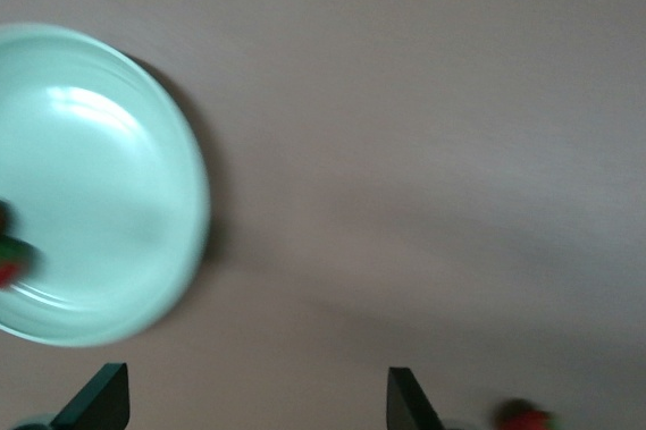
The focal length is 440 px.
If someone slid the strawberry @ (1, 260) over to the mint-green plate @ (44, 120), would it travel up or down in the frame?
(A) up (B) down
-> (A)
Based on the image, should the gripper go right or left to line up with the strawberry @ (1, 260)?
(A) left (B) right
-> (A)
is the mint-green plate @ (44, 120) sitting to the right of the fingers?
(A) Yes (B) No
-> (B)
